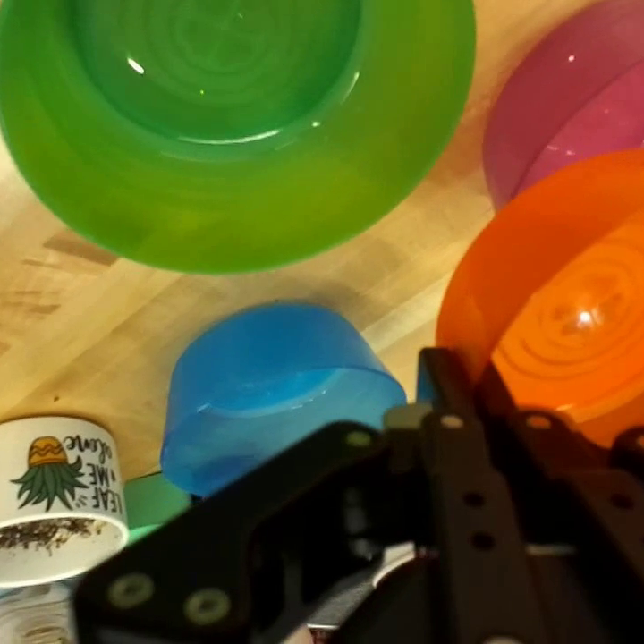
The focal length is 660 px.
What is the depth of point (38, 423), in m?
0.317
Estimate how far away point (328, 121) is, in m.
0.222
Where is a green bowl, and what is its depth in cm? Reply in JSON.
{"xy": [233, 210], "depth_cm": 22.0}
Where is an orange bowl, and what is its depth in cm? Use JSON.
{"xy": [627, 296], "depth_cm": 20.6}
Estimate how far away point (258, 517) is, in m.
0.096
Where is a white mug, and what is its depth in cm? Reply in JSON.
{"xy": [35, 511], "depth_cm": 29.0}
